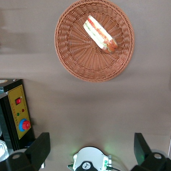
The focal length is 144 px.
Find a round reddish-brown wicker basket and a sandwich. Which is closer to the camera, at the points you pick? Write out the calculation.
Round reddish-brown wicker basket: pixel (76, 53), depth ≈ 58.1 cm
Sandwich: pixel (99, 33), depth ≈ 46.2 cm
Compare the depths: 46.2 < 58.1
Closer to the camera: sandwich
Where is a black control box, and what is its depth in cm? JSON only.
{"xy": [16, 113], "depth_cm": 61.2}
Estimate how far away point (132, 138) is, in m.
0.71
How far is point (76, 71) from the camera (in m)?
0.58
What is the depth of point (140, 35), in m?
0.55
